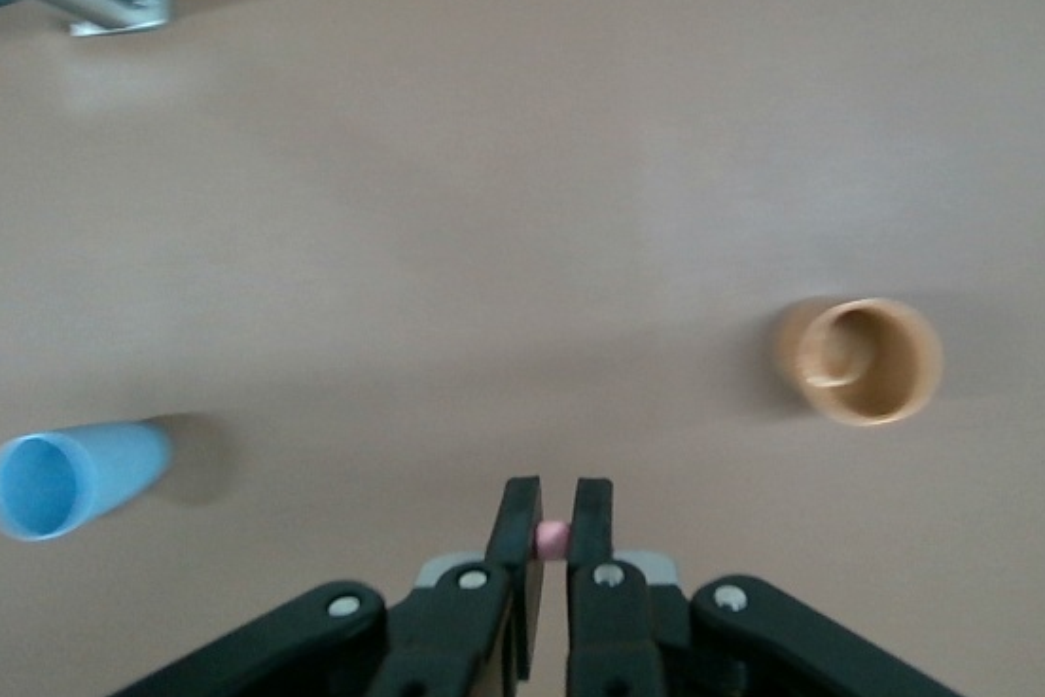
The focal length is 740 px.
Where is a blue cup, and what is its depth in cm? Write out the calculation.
Position in the image: (65, 476)
Edges: (75, 429), (89, 519)
Size in pixels = √((89 − 75)² + (519 − 429)²) = 91 px
Real size ≈ 6.8 cm
Depth = focal length × real size / size in pixels = 740 × 6.8 / 91 = 55.3 cm
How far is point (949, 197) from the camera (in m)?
0.589
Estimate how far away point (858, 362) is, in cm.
55.9
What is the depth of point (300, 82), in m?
0.637
